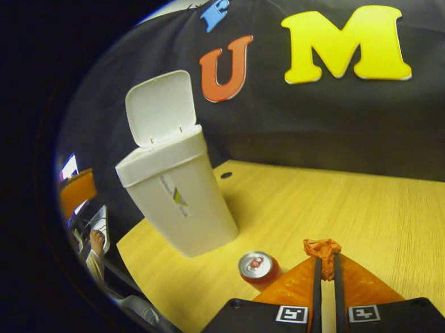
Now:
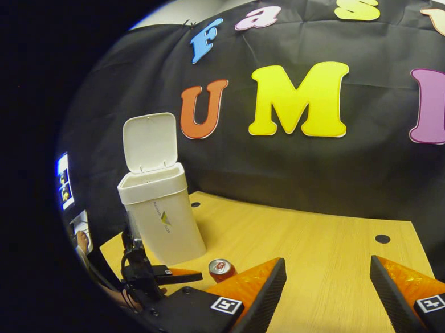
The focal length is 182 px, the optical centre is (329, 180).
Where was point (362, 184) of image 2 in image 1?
[431, 140]
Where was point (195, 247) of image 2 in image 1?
[222, 231]
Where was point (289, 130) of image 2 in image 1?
[338, 73]
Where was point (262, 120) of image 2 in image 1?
[302, 65]
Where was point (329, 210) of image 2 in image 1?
[390, 173]
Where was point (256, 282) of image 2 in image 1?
on the gripper
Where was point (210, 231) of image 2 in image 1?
[243, 206]
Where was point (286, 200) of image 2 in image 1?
[337, 161]
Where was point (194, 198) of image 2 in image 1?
[224, 168]
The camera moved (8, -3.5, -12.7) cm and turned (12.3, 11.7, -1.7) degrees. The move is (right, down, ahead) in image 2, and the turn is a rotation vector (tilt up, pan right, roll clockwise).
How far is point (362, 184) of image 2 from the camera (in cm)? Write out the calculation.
Same point in image 1: (431, 140)
Lens distortion: too large to triangulate
Depth ≈ 65.4 cm
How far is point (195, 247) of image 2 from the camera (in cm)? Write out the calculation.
Same point in image 1: (222, 231)
Lens distortion: too large to triangulate
Depth ≈ 39.4 cm
